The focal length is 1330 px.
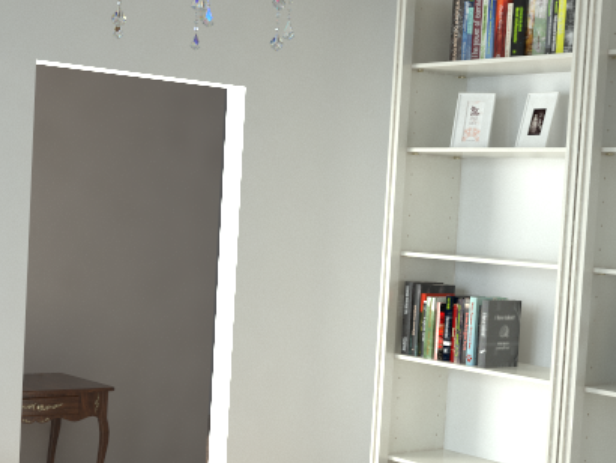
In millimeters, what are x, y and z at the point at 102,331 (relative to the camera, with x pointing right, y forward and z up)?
(-1043, 6788, -510)

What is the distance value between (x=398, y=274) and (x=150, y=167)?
2090mm

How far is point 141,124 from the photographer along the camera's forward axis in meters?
6.88

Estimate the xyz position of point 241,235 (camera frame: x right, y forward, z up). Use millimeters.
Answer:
(-265, 5305, -17)

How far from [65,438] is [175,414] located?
652mm

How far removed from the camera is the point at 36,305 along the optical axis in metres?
6.55

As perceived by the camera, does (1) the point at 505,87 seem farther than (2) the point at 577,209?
Yes

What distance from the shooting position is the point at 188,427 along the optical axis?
7.14 meters

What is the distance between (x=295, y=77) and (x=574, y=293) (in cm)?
157

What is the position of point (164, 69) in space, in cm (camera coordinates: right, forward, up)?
(-54, 505, 60)

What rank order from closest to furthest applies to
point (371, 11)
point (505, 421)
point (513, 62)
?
point (513, 62), point (505, 421), point (371, 11)

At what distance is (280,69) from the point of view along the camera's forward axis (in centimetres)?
539

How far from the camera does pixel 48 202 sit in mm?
6572

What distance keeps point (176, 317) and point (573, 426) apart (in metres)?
3.04

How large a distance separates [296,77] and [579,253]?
1.51 meters

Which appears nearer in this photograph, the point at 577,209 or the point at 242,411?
the point at 577,209

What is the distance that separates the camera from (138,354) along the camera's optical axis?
22.7ft

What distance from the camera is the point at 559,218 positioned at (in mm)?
5062

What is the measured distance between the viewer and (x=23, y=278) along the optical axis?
4.73m

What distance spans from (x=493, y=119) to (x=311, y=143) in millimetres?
748

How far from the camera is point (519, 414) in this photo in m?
5.18

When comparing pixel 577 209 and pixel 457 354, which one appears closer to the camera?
pixel 577 209

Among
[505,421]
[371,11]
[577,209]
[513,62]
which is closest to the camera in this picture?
[577,209]
